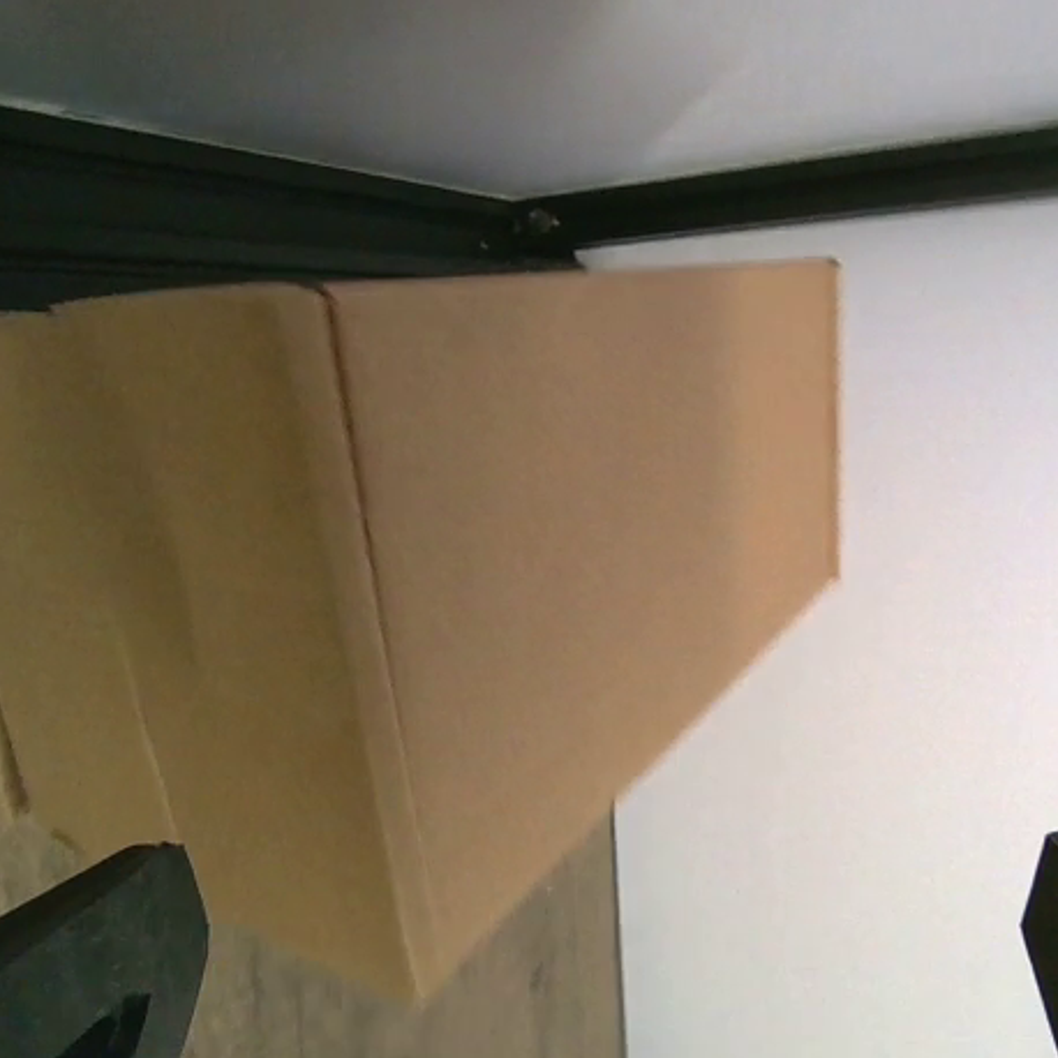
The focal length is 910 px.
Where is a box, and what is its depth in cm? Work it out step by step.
Pixel: (386, 564)
Edges: (365, 284), (396, 995)
Size in pixels = √((396 - 365)² + (995 - 284)²) = 712 px
True size ≈ 9.0 cm
Distance from the camera = focal length · true size / size in pixels = 910 · 9.0 / 712 = 11.5 cm
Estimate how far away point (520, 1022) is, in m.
0.52
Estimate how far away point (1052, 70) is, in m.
0.33
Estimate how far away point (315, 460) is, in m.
0.10
